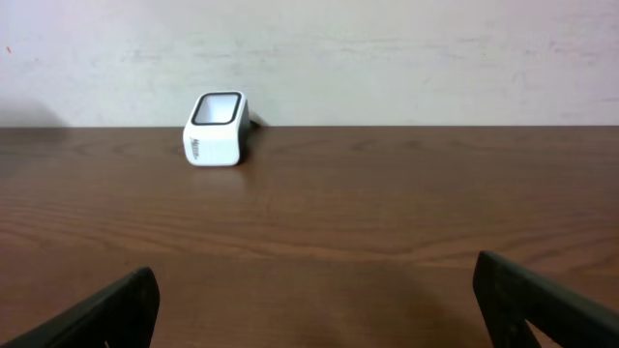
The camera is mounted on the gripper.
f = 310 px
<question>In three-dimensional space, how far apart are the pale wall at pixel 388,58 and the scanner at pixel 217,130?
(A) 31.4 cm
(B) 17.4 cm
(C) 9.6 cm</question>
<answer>(A) 31.4 cm</answer>
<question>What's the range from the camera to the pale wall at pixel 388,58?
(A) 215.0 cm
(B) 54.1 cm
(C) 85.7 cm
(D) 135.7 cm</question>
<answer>(B) 54.1 cm</answer>
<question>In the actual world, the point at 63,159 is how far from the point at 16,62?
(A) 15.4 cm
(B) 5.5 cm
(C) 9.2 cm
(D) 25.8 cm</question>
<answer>(D) 25.8 cm</answer>
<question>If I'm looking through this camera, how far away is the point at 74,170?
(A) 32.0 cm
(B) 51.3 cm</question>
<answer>(B) 51.3 cm</answer>
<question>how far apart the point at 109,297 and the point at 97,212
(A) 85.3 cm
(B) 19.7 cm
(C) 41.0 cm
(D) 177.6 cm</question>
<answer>(C) 41.0 cm</answer>
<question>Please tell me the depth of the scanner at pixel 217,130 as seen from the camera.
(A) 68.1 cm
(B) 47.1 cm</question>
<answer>(B) 47.1 cm</answer>
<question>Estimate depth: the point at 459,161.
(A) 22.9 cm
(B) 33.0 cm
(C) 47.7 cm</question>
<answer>(C) 47.7 cm</answer>
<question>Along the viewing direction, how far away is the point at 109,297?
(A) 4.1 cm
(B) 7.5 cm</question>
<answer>(B) 7.5 cm</answer>
